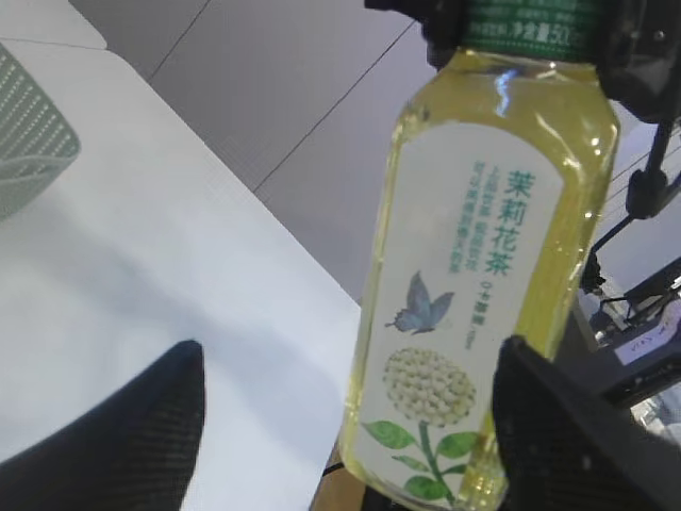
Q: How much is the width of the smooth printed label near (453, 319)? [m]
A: 0.037 m
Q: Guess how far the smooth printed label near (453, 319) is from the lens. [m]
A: 0.138 m
